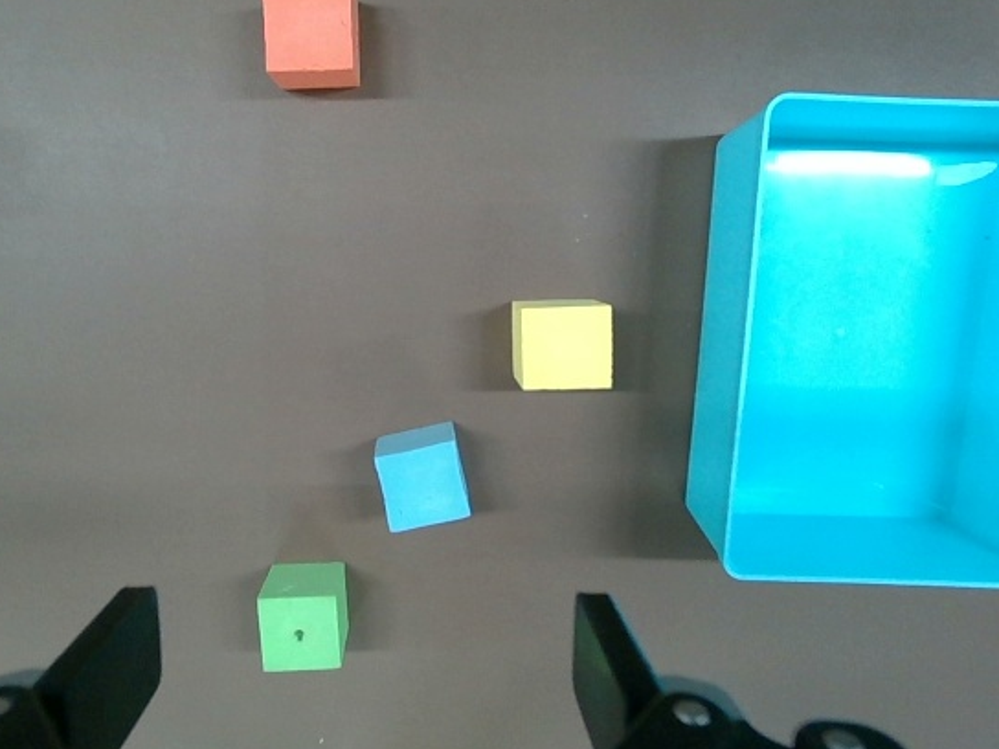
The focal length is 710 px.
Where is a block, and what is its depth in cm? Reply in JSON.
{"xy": [311, 8], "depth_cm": 46.9}
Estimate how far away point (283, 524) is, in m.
0.586
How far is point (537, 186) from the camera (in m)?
0.544
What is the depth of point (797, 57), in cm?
52.7
